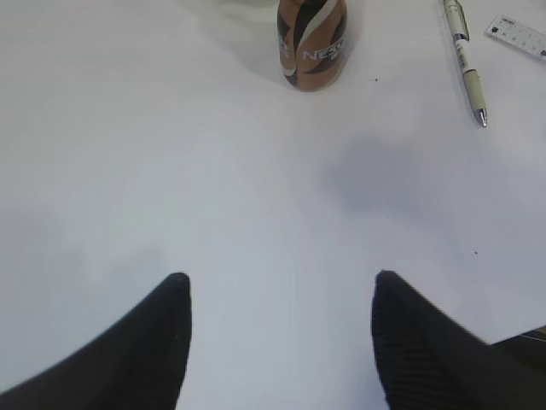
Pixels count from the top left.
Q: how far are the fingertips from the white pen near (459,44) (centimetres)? 36.9
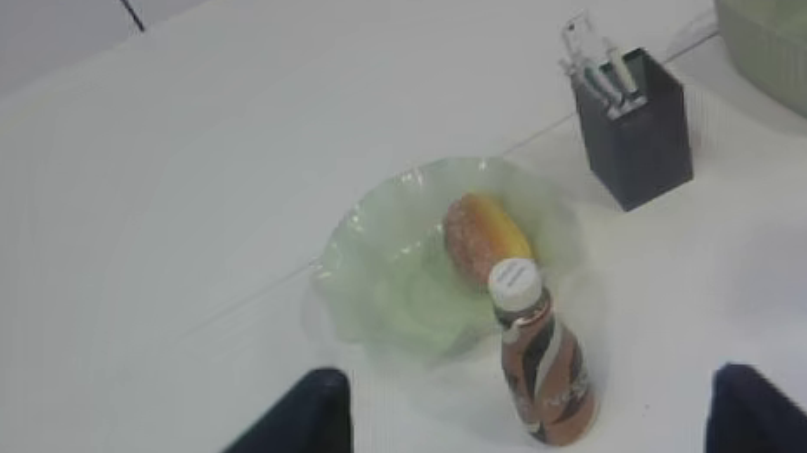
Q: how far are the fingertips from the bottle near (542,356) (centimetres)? 43.9
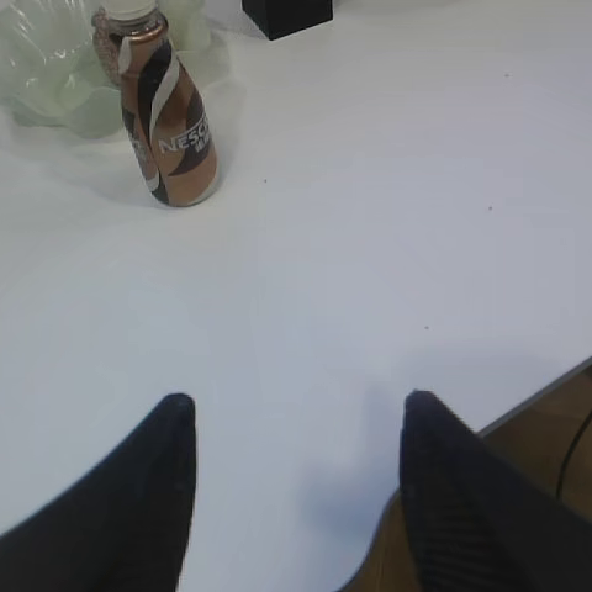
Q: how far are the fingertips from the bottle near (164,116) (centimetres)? 33.0
